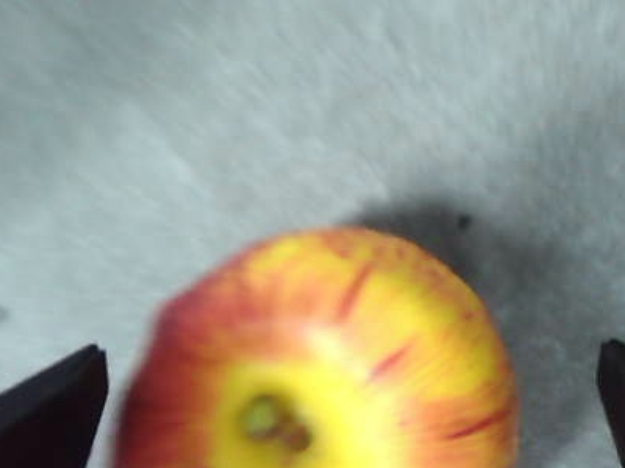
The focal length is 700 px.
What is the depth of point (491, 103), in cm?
16.9
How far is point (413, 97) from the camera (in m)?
0.172
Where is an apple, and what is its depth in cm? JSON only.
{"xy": [317, 409], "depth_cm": 10.3}
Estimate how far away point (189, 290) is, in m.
0.120
